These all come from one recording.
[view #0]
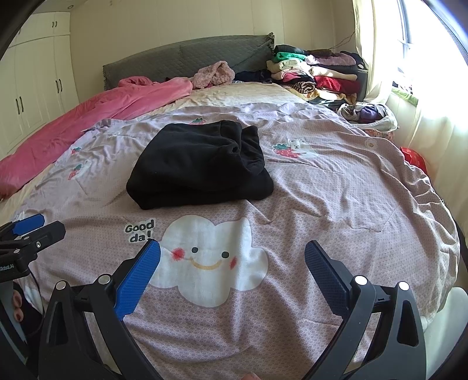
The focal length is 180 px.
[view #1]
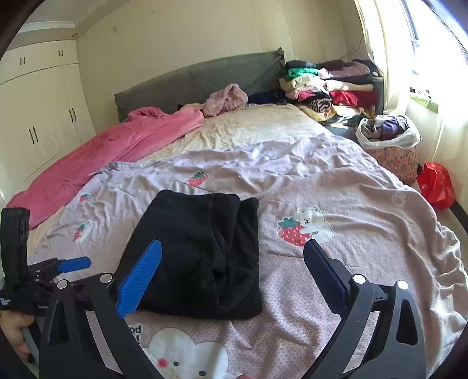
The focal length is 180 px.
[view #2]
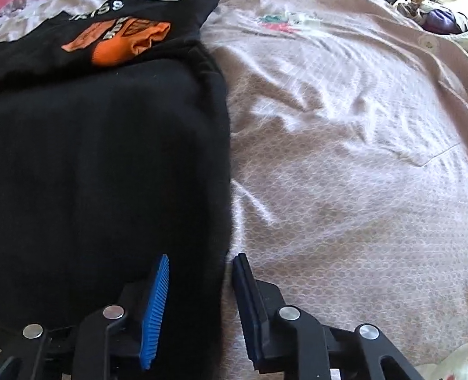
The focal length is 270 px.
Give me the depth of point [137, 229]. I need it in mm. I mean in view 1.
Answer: Its depth is about 264 millimeters.
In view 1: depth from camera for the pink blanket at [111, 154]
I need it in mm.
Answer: 797 millimeters or so.
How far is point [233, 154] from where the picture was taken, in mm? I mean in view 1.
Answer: The depth is 559 millimeters.
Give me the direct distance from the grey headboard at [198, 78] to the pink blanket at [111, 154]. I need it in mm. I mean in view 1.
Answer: Somewhere around 1434 millimeters.
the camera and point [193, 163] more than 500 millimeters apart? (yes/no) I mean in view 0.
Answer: No.
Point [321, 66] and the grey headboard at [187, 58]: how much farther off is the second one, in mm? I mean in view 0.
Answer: 337 millimeters.
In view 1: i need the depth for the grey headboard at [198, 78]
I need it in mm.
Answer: It's about 1707 millimeters away.
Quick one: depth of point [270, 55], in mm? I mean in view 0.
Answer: That's 1579 millimeters.
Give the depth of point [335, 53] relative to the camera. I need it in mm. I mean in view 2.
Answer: 236 millimeters from the camera.
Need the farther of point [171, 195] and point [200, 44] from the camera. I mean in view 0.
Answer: Point [200, 44] sits farther back.
